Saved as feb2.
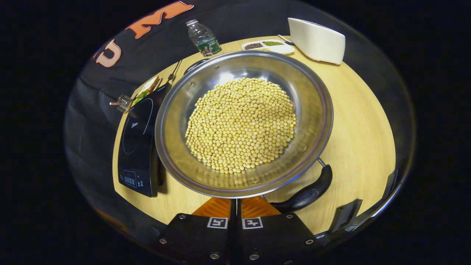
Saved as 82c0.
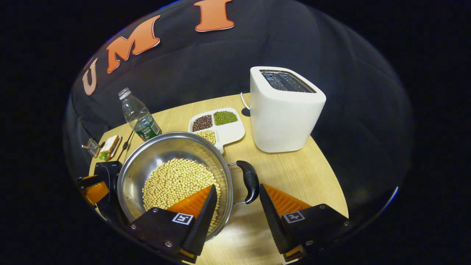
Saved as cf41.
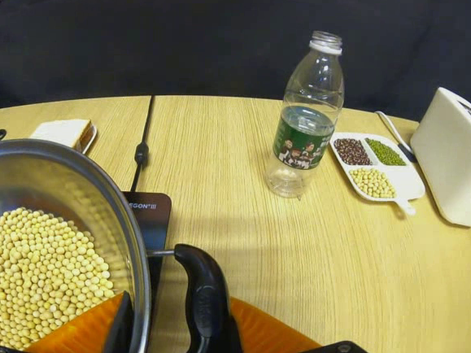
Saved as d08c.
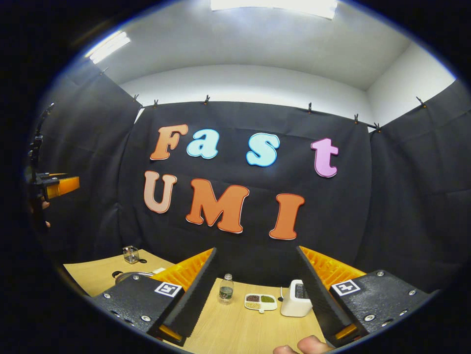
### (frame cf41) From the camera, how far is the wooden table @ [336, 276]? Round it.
27 centimeters, roughly.

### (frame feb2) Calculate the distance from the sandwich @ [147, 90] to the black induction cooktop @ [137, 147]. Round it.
The distance is about 31 centimeters.

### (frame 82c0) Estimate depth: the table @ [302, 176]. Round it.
About 21 centimeters.

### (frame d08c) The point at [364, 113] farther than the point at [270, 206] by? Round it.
Around 70 centimeters, I think.

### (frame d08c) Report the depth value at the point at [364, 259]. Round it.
About 57 centimeters.

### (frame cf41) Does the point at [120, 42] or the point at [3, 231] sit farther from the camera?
Farther: the point at [120, 42]

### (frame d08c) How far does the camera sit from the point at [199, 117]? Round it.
It's 101 centimeters away.

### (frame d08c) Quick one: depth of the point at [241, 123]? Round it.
About 95 centimeters.

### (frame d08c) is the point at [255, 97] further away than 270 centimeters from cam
no

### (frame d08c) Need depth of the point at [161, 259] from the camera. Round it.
Around 82 centimeters.

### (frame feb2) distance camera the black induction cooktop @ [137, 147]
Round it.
Depth: 22 centimeters.

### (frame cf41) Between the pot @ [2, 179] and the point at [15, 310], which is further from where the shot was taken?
That's the pot @ [2, 179].

